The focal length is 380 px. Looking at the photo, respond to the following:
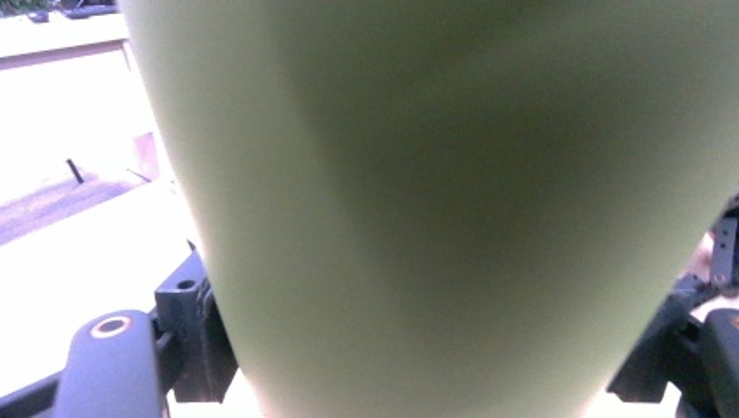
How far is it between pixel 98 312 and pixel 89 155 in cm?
240.0

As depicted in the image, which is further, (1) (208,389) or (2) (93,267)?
(2) (93,267)

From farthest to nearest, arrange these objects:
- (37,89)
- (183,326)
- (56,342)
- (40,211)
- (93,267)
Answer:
(40,211) > (37,89) > (93,267) > (56,342) > (183,326)

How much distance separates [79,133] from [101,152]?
983 millimetres

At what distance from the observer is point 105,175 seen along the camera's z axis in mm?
1991

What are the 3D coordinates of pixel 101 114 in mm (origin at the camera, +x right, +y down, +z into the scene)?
(-1017, -362, 1425)

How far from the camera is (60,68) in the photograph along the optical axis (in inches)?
50.45

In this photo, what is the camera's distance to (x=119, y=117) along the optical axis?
1474mm

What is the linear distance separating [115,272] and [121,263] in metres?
0.01

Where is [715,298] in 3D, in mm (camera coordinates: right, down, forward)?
(223, 58, 243)

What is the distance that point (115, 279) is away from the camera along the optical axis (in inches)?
13.06

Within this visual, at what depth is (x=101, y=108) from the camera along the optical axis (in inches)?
55.84

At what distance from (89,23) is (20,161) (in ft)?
1.78

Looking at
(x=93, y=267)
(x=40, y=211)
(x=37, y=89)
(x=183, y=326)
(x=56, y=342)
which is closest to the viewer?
(x=183, y=326)

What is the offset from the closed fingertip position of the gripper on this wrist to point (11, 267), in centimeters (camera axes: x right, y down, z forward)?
(-34.5, 4.7, 23.8)

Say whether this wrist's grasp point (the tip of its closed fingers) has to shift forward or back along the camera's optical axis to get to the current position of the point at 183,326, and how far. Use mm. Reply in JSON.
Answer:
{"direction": "back", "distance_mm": 45}

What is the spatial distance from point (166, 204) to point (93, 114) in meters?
1.30

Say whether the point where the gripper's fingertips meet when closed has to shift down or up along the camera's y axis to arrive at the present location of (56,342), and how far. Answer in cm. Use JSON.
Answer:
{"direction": "down", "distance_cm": 9.1}

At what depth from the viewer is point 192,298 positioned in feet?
0.22

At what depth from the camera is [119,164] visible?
2.09m

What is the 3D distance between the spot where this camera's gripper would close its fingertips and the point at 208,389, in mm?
64

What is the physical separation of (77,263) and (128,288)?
76 mm

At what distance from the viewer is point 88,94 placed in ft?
4.49

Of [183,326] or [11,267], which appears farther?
[11,267]

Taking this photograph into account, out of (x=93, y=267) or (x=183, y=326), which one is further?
(x=93, y=267)

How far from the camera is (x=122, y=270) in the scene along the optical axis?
342mm

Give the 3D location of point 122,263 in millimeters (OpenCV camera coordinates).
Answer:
(-230, 51, 350)
